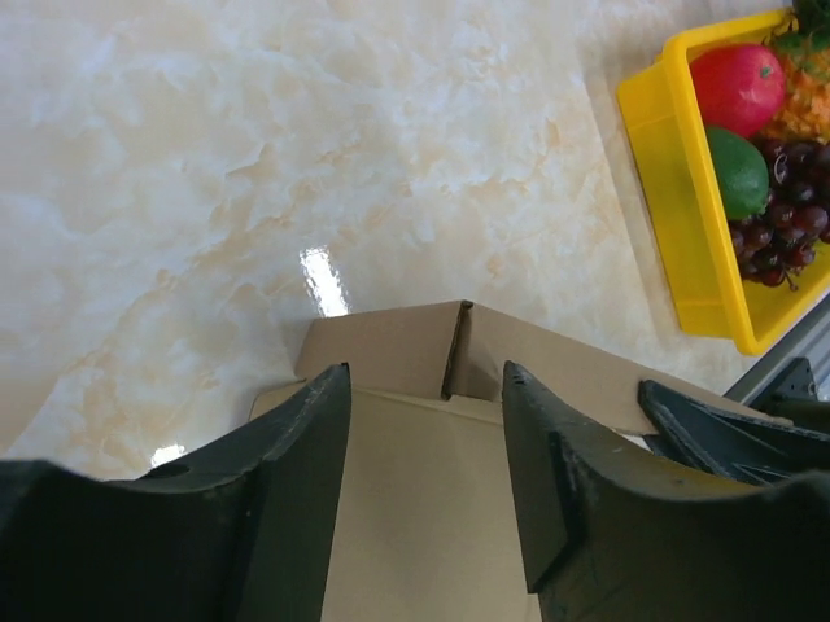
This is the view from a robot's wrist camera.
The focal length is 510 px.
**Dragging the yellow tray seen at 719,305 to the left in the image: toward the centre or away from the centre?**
toward the centre

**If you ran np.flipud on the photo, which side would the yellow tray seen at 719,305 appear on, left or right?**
right

